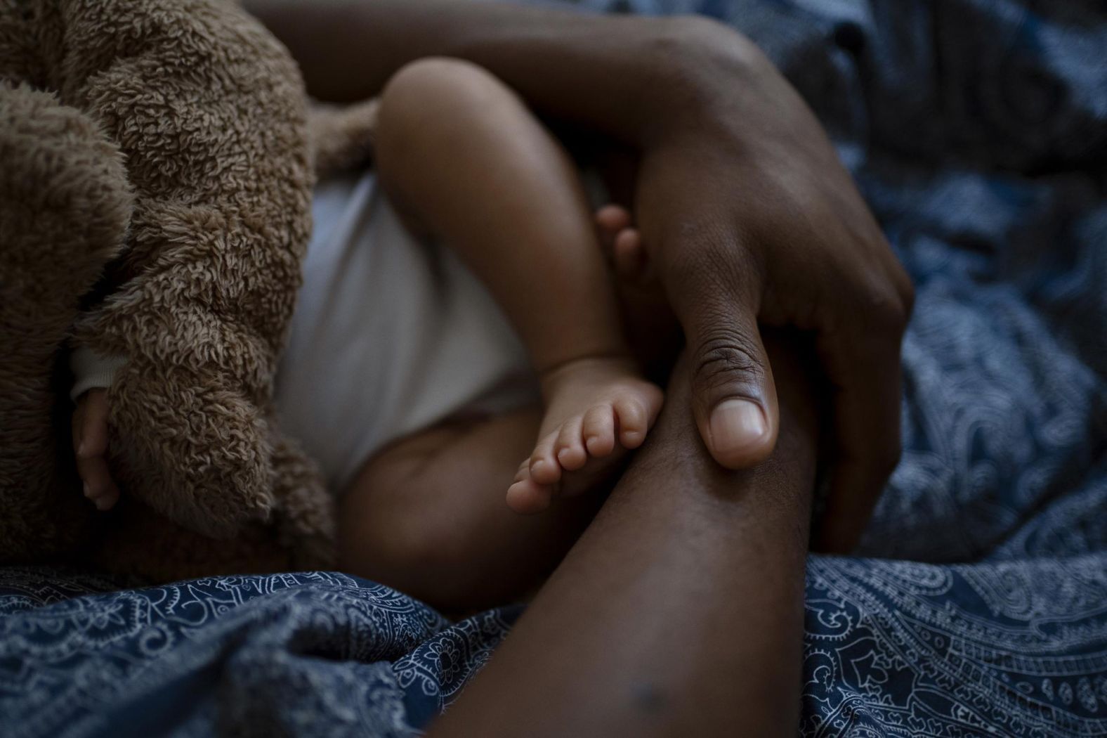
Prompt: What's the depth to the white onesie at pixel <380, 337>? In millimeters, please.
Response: 276 mm

